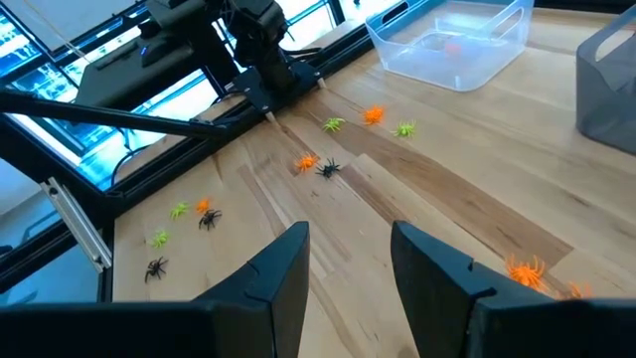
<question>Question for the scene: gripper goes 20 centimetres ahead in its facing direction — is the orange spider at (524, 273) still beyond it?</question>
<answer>no</answer>
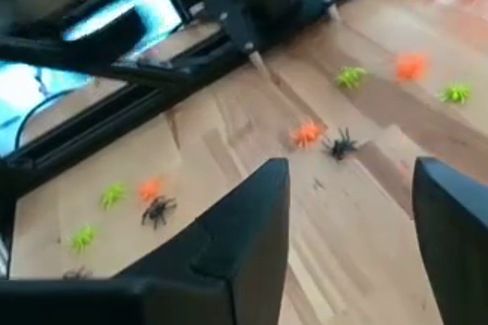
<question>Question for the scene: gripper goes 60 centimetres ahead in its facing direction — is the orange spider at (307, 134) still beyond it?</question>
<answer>no</answer>
